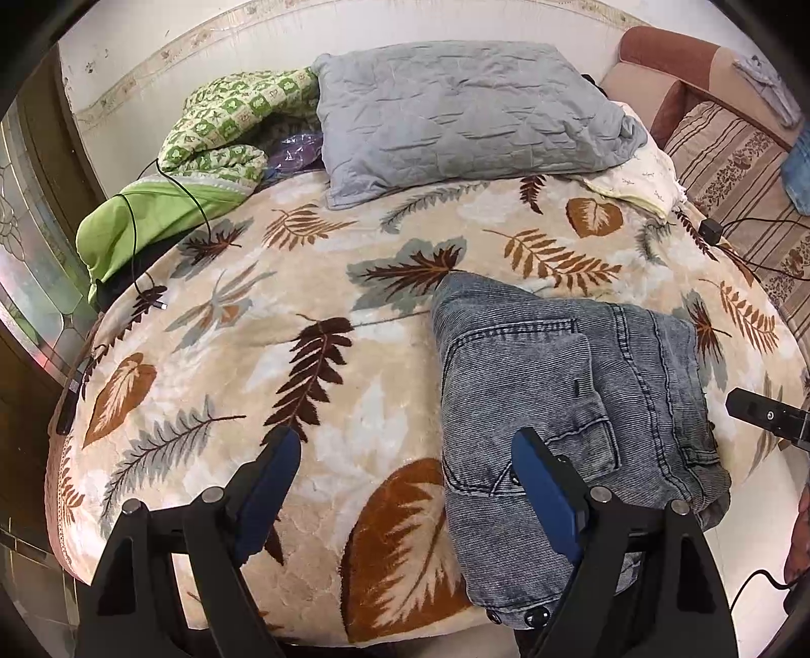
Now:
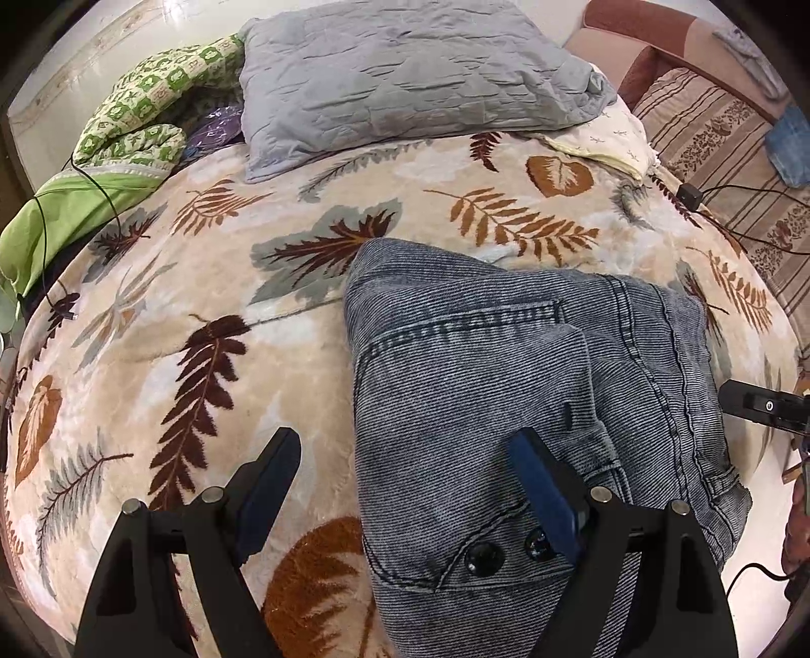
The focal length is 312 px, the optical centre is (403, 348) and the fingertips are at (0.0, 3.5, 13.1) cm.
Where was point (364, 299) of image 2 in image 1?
[452, 312]
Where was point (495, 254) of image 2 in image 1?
[537, 285]
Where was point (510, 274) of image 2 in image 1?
[544, 300]
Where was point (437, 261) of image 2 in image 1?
[498, 290]
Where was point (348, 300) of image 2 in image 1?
[439, 312]
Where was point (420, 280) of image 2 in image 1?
[487, 302]
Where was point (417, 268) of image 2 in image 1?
[485, 294]
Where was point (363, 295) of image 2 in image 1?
[451, 309]
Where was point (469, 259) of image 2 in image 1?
[518, 290]
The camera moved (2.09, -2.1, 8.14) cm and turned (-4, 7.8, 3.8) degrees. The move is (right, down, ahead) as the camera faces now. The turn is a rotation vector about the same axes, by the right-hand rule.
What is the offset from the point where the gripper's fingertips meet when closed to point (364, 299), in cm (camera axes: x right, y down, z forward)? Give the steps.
In image 1: (452, 312)
Lens distortion: small
Without the rotation = (452, 312) rotated by (4, -7.8, -3.8) degrees = (406, 288)
Shift in x = 406 - 364 = 42 px
Pixels from centre = 406 - 403 = 3 px
Depth = (focal length * move right - pixels from centre * move ahead) / shift = (312 * 2.09 - 3 * 8.14) / 42 = (652.08 - 24.42) / 42 = 627.66 / 42 = 14.9 cm
Right of the camera = (x - centre x) * depth / focal length = (364 - 403) * 14.9 / 312 = -1.9 cm
Down from the camera = (y - centre y) * depth / focal length = (299 - 348) * 14.9 / 312 = -2.3 cm
From the fingertips = (right, down, depth) - fingertips = (-1.9, -2.3, 14.9) - (0.0, 3.5, 13.1) = (-1.9, -5.8, 1.8) cm
If I closed now, would that point be between the fingertips? no
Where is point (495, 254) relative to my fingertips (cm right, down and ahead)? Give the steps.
In image 1: (537, 285)
Lens distortion: small
Without the rotation = (537, 285) rotated by (4, -7.8, -3.8) degrees = (486, 258)
Shift in x = 486 - 495 = -9 px, too small to triangulate
Estimated depth ~ 23.2 cm
Right of the camera ~ 7.3 cm
Down from the camera ~ -7.5 cm
From the fingertips = (right, down, depth) - fingertips = (7.3, -7.5, 23.2) - (0.0, 3.5, 13.1) = (7.3, -11.0, 10.1) cm
If I closed now, would that point be between the fingertips? no
